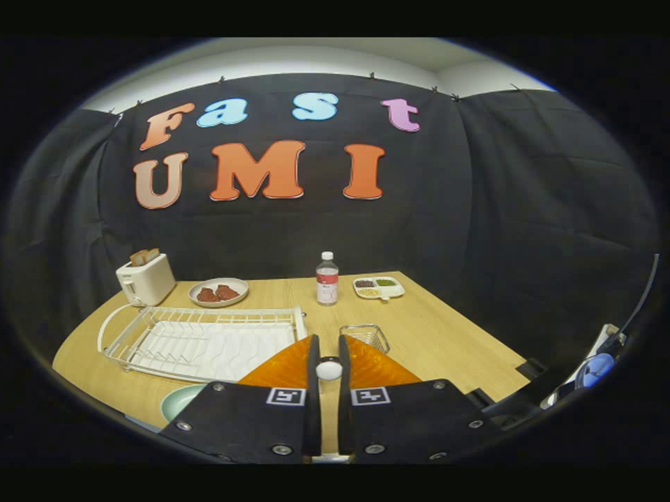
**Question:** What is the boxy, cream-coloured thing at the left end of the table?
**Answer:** A toaster

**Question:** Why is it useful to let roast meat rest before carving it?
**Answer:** Resting helps the meat keep more of its juices when it is cut.

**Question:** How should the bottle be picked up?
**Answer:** Upright, gripped around its sides

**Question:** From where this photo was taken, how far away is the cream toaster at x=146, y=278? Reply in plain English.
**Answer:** The depth is 19.6 inches.

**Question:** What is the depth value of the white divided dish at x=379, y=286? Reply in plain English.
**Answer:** It's about 30.0 inches away.

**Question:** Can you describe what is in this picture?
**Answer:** A black two-fingered gripper with orange parts reaches over a wooden table holding kitchen items, in front of a black curtain decorated with colourful letters.

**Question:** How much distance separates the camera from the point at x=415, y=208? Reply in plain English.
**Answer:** About 36.1 inches.

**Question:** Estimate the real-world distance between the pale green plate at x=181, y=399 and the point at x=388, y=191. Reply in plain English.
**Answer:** It's about 38.2 inches.

